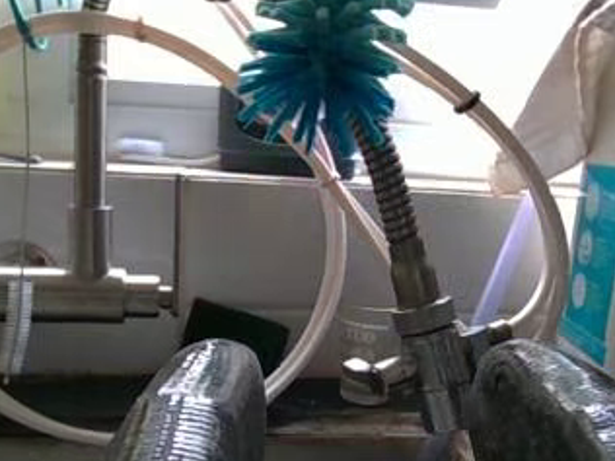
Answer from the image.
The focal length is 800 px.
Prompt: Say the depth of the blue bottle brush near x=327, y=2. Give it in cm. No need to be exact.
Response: In camera coordinates, the blue bottle brush near x=327, y=2 has a depth of 28 centimeters.

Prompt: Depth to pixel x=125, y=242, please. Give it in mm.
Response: The distance from the camera to pixel x=125, y=242 is 436 millimeters.

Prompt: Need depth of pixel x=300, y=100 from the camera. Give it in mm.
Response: In camera coordinates, pixel x=300, y=100 has a depth of 277 millimeters.

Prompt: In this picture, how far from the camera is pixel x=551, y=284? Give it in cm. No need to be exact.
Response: The z-distance from the camera to pixel x=551, y=284 is 35 centimeters.

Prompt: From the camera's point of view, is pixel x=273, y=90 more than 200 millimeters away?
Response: yes

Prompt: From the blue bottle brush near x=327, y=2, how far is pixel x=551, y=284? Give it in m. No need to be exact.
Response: Going straight from the blue bottle brush near x=327, y=2 to pixel x=551, y=284 covers 0.16 meters.

